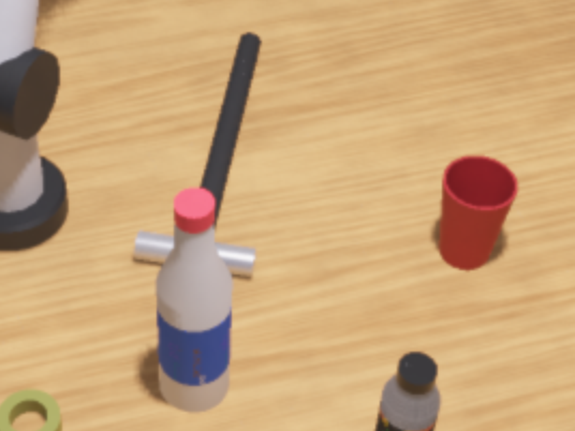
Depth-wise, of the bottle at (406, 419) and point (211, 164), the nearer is the bottle at (406, 419).
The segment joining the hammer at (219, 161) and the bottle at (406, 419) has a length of 0.36m.
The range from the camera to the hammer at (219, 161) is 1.22m.
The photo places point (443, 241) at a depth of 1.17m.
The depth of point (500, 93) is 1.34m.
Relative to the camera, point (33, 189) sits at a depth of 1.14m.
